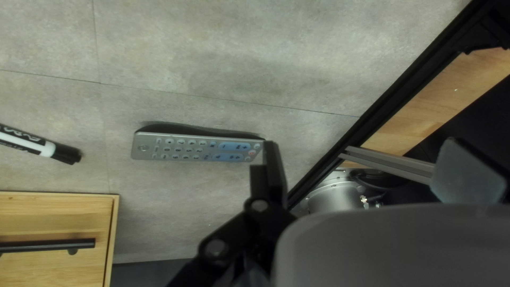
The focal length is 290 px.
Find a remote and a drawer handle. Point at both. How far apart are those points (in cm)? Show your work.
Remote: pixel (165, 142), depth ≈ 30.3 cm
Drawer handle: pixel (71, 244), depth ≈ 34.7 cm
Offset in the image plane ≈ 17.7 cm
Depth offset = 34.7 − 30.3 = 4.4 cm
Distance = √(offset in the image plane² + depth offset²) = √(17.7² + 4.4²) = 18.2 cm
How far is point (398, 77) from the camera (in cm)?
31.7
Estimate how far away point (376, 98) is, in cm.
34.4
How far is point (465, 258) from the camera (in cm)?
7.0
